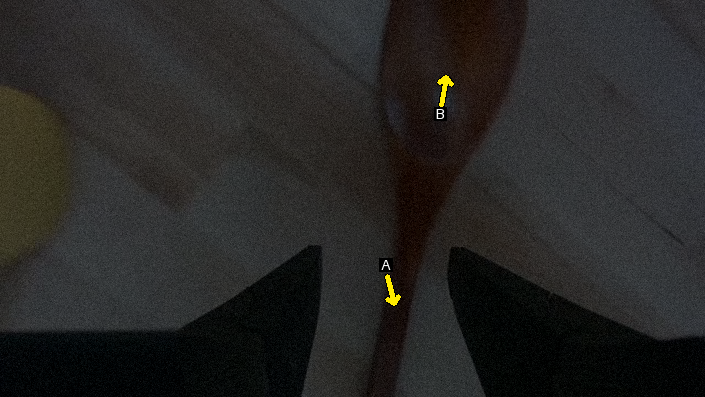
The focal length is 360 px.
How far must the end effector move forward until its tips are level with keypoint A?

approximately 15 mm

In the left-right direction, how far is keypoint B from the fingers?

19 mm right

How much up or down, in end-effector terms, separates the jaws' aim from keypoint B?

52 mm up

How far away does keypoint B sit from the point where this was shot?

approximately 114 mm

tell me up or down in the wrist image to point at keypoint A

down

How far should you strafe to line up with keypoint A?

5 mm right

